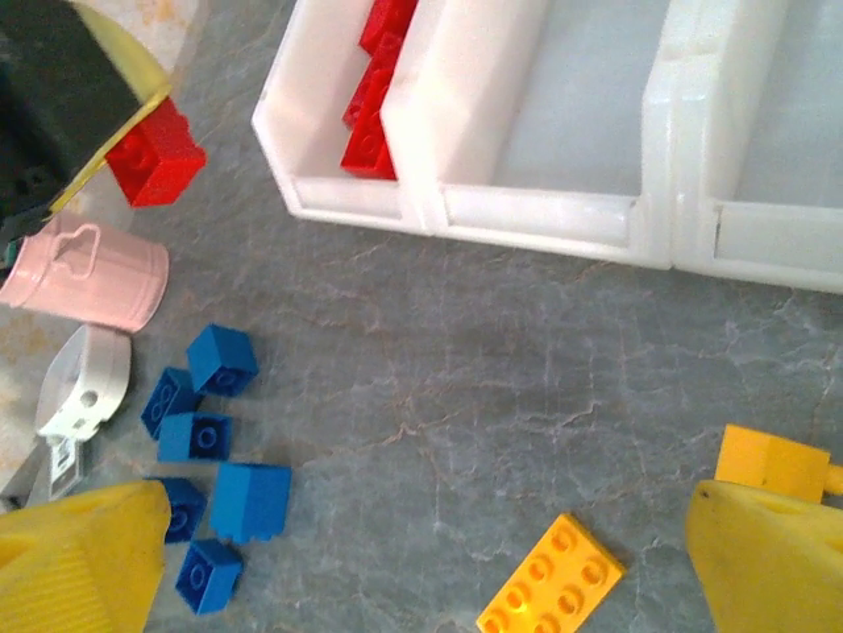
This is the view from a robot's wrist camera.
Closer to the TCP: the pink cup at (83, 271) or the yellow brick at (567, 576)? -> the yellow brick
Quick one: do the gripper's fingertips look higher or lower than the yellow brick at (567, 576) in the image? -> higher
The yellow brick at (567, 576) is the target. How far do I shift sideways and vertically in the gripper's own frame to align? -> 57 mm to the right and 115 mm down
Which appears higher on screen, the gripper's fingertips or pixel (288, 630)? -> the gripper's fingertips
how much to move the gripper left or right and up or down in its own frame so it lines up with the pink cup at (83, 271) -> 286 mm to the left and 83 mm down
